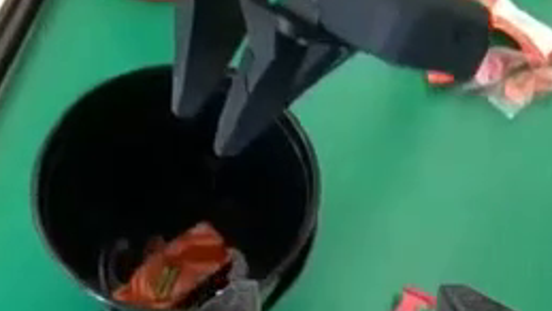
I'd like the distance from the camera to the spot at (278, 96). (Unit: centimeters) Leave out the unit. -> 29.0
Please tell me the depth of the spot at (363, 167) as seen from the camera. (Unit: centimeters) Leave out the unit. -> 50.1
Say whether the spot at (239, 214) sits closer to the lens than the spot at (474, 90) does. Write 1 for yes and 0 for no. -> 1
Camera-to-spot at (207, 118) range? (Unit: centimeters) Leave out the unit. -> 41.4
